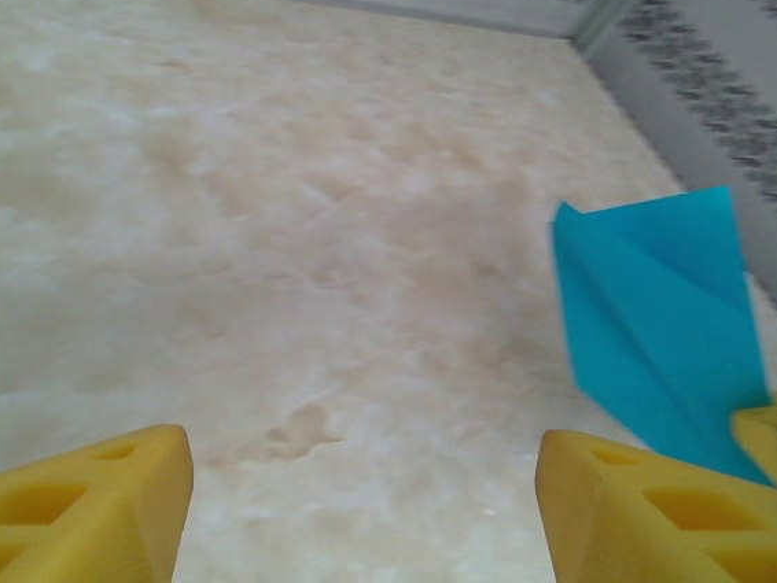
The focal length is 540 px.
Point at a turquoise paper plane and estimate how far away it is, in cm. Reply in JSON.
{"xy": [660, 329], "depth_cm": 27.6}
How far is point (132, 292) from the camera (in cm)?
32.1
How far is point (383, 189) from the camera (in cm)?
45.8
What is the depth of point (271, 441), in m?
0.305
